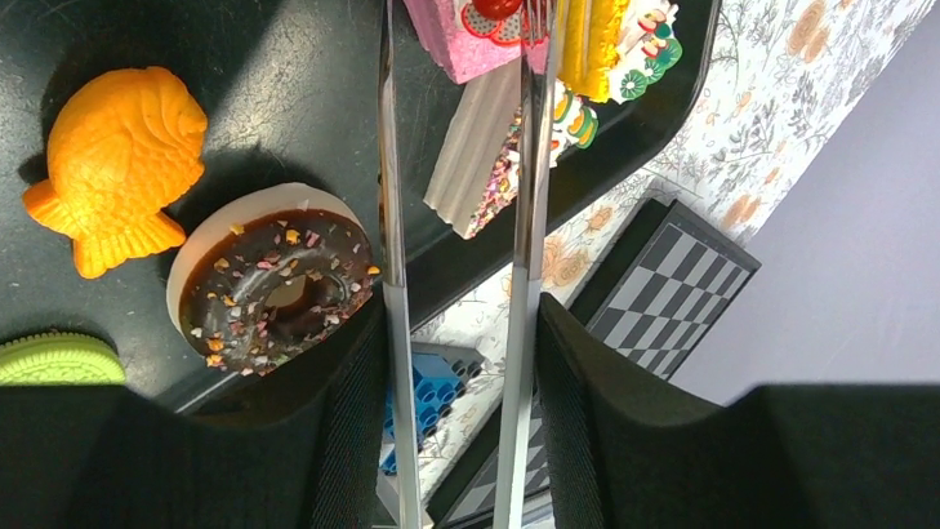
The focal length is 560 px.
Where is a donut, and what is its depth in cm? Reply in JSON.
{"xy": [279, 245], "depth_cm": 16.6}
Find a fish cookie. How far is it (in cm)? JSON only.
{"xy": [127, 136], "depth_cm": 13.1}
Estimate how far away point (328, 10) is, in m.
0.165
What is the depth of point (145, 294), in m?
0.179
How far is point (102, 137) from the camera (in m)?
0.128
